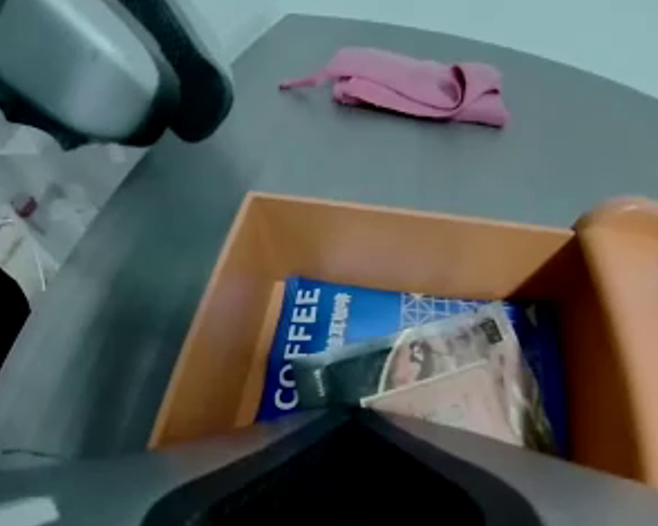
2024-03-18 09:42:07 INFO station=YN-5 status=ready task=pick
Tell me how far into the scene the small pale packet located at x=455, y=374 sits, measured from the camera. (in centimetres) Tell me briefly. It's 12.0 cm away.
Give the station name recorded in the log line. YN-5
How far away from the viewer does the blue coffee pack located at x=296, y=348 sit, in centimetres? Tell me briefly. It's roughly 13.3 cm from the lens.
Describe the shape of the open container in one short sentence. It is a roughly rectangular box with an open top.
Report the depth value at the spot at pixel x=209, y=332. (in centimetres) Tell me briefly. 9.6 cm or so.
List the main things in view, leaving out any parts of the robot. Open box, coffee pack, clear packet, folded cloth, table
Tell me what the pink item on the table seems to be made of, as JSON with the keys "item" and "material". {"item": "pink item", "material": "fabric"}
